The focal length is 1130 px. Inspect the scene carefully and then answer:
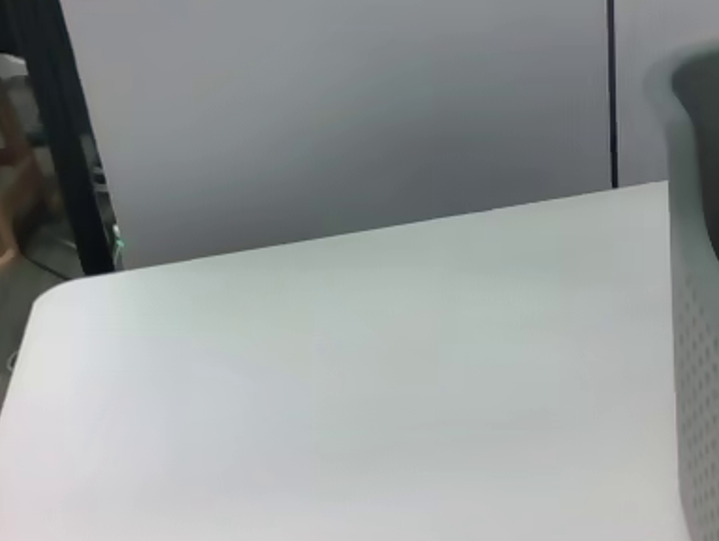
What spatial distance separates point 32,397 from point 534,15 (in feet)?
1.44

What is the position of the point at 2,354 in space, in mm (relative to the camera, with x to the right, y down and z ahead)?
(-655, 154, 2081)

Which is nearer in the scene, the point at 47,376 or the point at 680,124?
the point at 680,124

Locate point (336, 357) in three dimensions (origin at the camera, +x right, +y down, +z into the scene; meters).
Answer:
(-0.012, 0.048, 0.628)

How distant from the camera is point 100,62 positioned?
78.8cm

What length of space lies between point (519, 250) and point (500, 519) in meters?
0.24

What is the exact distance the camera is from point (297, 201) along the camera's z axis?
0.85 m

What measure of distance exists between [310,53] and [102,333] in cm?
25.6

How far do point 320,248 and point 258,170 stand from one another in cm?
12.5

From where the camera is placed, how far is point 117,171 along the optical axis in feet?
2.72

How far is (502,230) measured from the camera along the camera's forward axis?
731 mm

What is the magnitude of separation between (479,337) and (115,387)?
0.20 m

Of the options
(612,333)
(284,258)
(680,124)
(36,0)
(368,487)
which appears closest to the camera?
(680,124)

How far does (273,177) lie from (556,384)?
335 millimetres

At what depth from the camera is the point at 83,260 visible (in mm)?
1260

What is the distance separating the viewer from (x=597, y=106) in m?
0.86

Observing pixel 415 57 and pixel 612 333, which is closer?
pixel 612 333

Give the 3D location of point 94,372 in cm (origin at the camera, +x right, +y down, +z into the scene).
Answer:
(-15.1, 5.9, 64.8)

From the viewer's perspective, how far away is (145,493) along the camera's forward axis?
54.9cm

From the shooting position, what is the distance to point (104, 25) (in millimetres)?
775

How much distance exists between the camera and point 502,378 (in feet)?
1.93

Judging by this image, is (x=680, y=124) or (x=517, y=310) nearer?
(x=680, y=124)

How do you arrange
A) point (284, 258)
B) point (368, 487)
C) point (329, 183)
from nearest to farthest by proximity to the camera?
point (368, 487), point (284, 258), point (329, 183)
